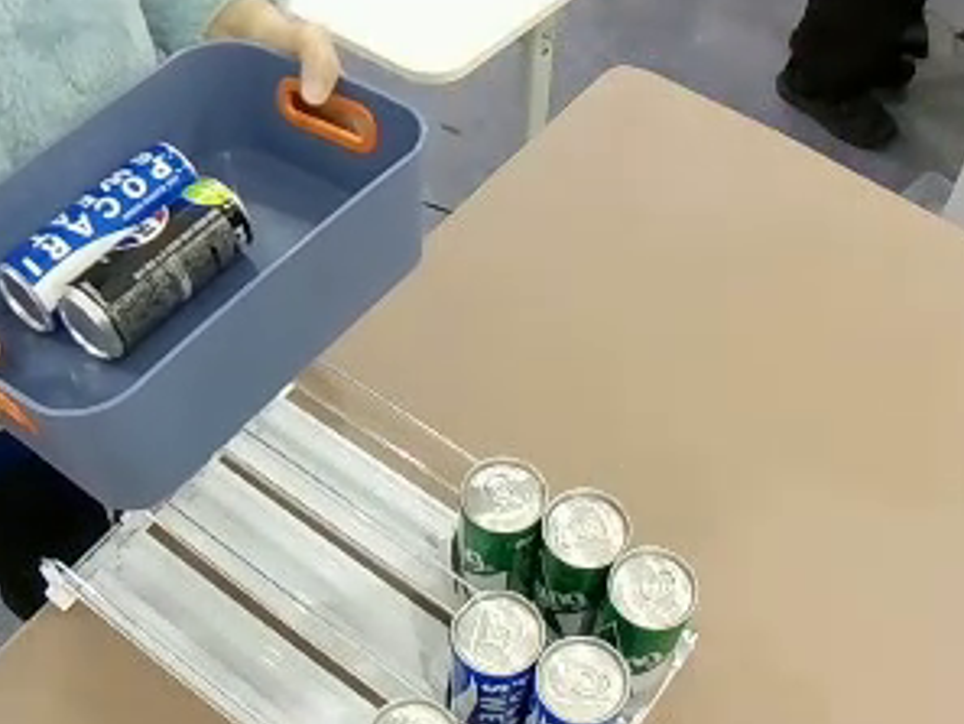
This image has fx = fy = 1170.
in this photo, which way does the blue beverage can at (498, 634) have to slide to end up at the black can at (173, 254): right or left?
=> left
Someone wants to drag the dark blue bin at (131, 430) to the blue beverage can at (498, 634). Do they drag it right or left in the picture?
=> right
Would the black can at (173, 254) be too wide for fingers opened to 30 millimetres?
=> Yep.
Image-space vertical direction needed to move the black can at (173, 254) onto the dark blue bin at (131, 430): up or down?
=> down
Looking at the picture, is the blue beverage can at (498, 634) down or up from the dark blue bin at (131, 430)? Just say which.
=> down
